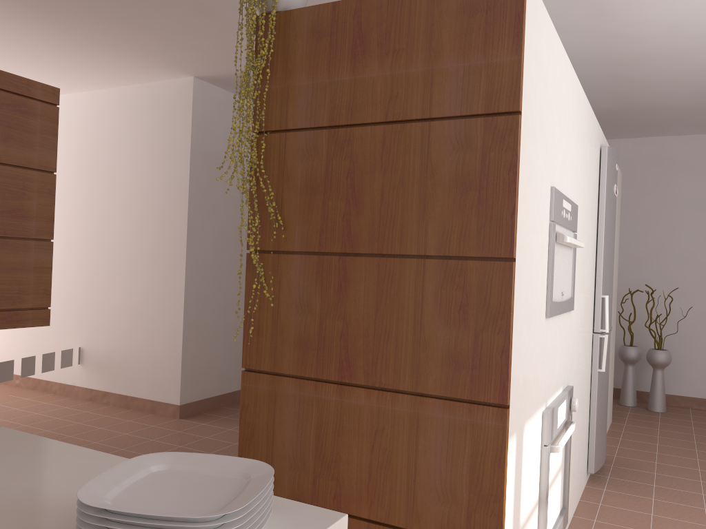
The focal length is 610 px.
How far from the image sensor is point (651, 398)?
212 inches

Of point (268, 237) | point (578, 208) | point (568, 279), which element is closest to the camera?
point (268, 237)

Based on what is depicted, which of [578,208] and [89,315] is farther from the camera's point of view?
[89,315]

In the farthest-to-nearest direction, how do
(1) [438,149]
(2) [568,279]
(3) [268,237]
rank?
1. (2) [568,279]
2. (3) [268,237]
3. (1) [438,149]

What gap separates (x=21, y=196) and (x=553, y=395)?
2.55m

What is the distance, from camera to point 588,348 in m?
3.28

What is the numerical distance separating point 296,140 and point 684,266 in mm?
4878

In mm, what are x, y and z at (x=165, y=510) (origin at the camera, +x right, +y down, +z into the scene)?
(-229, 302, 749)

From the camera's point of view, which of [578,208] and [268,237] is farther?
[578,208]

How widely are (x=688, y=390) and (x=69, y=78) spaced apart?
19.3ft

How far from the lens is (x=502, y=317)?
167 centimetres

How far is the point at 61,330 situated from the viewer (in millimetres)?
5057

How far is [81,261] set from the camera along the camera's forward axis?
4963mm

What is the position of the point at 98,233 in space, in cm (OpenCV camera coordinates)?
(-203, -25, 488)

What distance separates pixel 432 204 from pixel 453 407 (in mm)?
580

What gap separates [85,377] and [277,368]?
3.53 metres

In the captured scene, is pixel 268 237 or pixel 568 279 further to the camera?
pixel 568 279

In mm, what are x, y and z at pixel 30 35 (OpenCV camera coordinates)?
(-1978, -1407, 3752)

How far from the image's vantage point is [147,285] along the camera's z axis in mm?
4622

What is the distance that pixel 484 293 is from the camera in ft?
5.55

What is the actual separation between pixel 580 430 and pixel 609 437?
1562 mm

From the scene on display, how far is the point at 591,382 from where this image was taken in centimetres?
346

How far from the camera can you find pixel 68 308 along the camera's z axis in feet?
16.5
